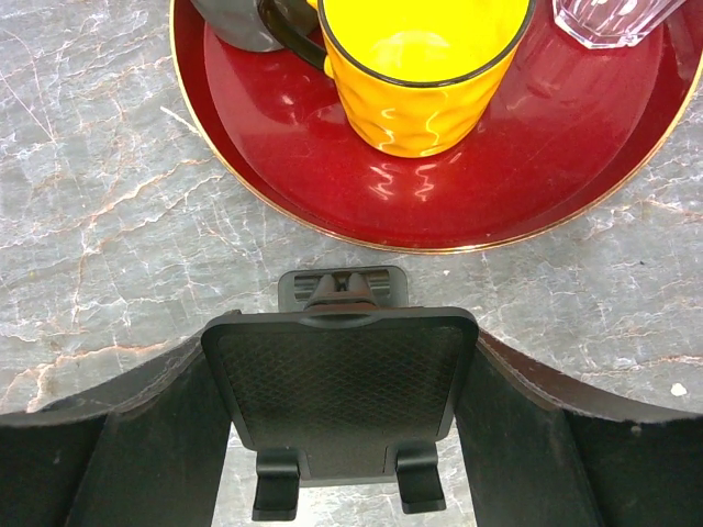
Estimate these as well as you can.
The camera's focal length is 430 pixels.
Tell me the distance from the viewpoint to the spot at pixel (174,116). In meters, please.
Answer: 0.272 m, roughly.
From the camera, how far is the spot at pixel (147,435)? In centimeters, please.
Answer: Roughly 7.8 cm from the viewpoint.
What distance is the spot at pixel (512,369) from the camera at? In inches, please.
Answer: Roughly 3.7 in.
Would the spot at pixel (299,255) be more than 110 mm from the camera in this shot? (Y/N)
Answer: Y
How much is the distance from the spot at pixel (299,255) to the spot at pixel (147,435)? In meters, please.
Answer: 0.179 m or so.
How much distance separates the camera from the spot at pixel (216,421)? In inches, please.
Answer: That's 4.7 in.
